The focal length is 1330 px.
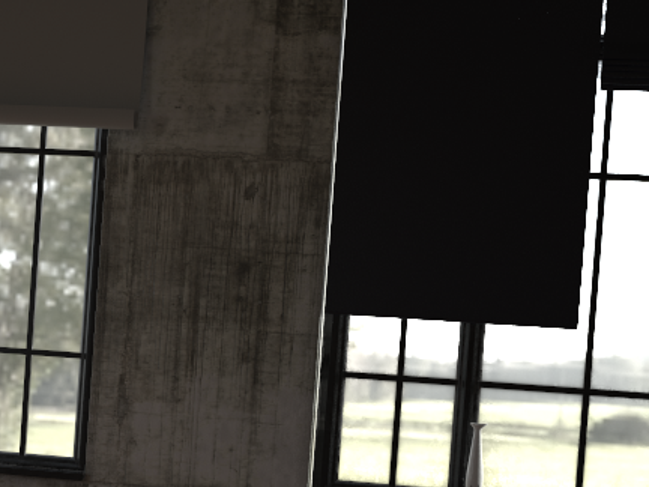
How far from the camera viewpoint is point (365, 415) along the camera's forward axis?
6587mm

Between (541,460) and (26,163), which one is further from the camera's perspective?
(26,163)

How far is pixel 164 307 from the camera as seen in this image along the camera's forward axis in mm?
6647

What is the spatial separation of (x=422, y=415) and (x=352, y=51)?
181 cm

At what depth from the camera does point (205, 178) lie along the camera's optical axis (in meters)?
6.69

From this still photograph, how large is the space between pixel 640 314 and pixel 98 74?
115 inches

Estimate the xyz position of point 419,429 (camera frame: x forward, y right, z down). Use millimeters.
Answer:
(6553, 472, 913)

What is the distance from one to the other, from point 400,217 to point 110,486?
197cm

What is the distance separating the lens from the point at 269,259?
6.61 m

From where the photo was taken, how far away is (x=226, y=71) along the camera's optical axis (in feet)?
22.1

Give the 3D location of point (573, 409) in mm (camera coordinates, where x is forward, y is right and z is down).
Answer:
(6486, 1201, 804)

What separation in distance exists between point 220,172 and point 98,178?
0.65 meters

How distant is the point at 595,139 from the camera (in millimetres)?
6610

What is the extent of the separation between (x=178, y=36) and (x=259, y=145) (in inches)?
27.0

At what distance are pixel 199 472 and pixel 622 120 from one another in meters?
2.67

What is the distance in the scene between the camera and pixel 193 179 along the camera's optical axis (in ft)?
22.0

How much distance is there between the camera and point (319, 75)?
6681mm

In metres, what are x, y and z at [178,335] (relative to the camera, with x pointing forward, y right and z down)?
(6.63, -0.73, 0.46)

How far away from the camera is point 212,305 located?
6622mm
